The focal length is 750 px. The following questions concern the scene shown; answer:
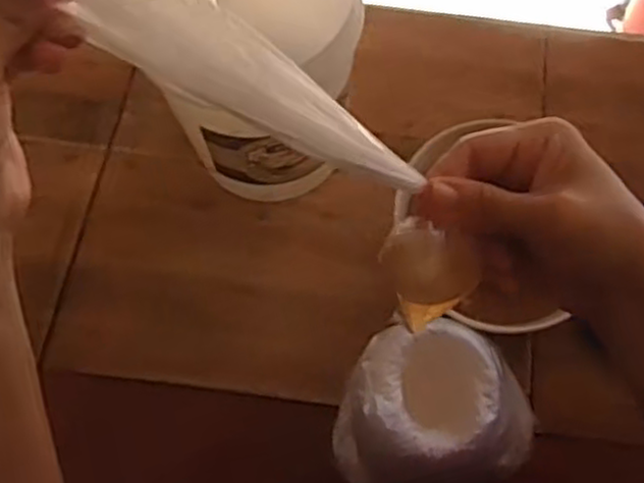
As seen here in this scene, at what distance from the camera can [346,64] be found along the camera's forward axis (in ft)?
1.798

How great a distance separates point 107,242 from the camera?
676 mm

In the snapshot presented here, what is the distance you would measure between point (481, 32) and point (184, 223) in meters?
0.345

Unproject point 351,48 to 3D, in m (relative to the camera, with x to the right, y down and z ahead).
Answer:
(0.022, -0.143, 0.543)

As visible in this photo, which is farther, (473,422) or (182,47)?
(473,422)

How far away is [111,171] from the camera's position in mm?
696

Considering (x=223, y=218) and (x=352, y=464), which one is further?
(x=223, y=218)

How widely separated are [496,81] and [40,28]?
53.1 cm

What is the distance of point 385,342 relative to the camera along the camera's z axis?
0.529 m

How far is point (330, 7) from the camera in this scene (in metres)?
0.529

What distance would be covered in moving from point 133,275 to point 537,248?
1.417 ft

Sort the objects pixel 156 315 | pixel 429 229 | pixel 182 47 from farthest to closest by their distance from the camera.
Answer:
pixel 156 315 > pixel 429 229 > pixel 182 47

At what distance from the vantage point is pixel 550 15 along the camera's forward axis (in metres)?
1.927

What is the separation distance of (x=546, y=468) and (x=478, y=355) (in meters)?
0.125

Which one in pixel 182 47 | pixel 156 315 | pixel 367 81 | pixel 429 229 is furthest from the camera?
pixel 367 81

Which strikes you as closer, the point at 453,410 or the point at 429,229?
the point at 429,229

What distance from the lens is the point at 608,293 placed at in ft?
1.070

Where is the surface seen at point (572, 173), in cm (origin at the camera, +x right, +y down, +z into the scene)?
(10.8, -2.9, 31.3)

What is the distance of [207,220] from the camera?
691 mm

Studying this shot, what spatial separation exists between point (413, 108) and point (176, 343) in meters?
0.304

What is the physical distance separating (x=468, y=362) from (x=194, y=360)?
0.234 metres

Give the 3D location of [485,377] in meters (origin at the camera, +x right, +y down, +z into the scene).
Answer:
(0.115, 0.094, 0.525)

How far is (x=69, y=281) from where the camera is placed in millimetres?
660
